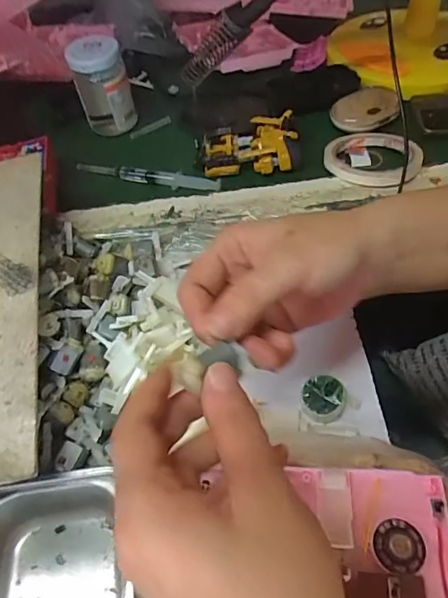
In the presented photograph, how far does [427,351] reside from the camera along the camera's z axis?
0.932m

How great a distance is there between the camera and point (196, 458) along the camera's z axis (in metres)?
0.220

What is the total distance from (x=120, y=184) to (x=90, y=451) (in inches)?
12.02

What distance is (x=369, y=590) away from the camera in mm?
245

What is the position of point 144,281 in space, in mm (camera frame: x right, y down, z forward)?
(-71, -16, 401)

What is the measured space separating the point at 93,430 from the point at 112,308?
101mm

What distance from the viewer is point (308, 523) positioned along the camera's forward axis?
15.9 centimetres

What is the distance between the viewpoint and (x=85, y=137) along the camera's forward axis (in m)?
0.588

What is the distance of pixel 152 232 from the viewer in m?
0.445

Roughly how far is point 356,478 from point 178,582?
0.161 m

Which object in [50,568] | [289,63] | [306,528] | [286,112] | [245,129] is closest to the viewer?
[306,528]

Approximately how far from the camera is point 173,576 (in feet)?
0.480

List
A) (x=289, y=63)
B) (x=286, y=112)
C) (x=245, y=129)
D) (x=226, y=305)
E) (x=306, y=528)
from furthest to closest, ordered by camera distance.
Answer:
(x=289, y=63)
(x=245, y=129)
(x=286, y=112)
(x=226, y=305)
(x=306, y=528)

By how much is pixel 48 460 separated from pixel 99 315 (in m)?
0.116

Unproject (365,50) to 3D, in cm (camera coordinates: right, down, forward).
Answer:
(18.1, -31.6, 57.0)

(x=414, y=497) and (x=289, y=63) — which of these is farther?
(x=289, y=63)

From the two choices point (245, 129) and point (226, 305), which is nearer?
point (226, 305)

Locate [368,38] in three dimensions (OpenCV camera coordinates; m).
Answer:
(0.190, -0.343, 0.591)

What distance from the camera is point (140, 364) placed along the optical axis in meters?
0.337

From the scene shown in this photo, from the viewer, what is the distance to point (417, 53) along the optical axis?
58.7 cm

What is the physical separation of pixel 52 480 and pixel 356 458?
196 mm

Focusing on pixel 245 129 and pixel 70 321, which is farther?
pixel 245 129

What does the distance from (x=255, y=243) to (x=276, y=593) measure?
0.165m
